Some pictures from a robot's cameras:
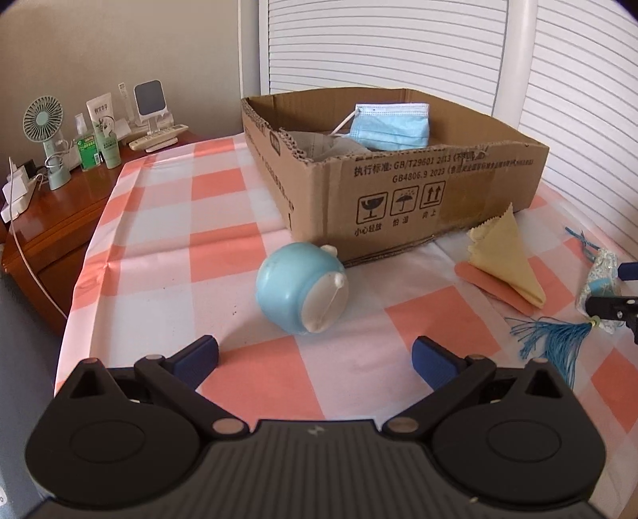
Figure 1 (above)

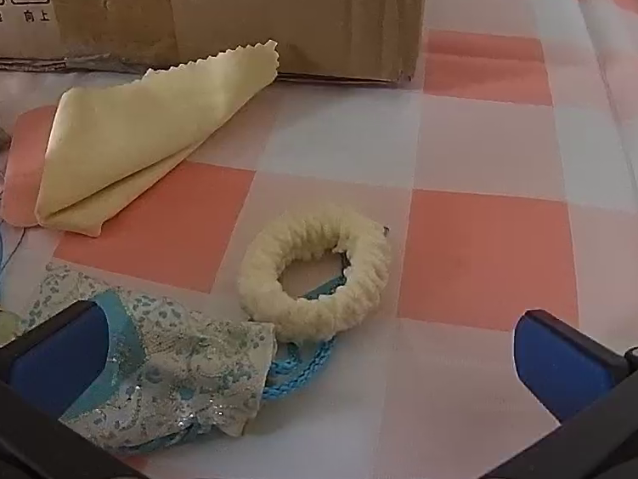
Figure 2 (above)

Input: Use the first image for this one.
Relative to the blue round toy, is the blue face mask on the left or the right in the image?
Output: Right.
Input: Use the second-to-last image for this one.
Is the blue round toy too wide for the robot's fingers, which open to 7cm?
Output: No.
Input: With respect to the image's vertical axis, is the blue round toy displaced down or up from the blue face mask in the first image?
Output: Down.
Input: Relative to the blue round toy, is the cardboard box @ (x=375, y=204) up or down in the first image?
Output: Up.
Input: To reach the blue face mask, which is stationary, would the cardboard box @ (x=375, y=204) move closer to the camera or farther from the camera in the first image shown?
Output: Farther.
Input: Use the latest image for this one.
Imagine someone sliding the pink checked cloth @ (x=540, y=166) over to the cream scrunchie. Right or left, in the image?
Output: Left.
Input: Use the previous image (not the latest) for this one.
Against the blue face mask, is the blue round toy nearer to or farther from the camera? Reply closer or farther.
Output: Closer.
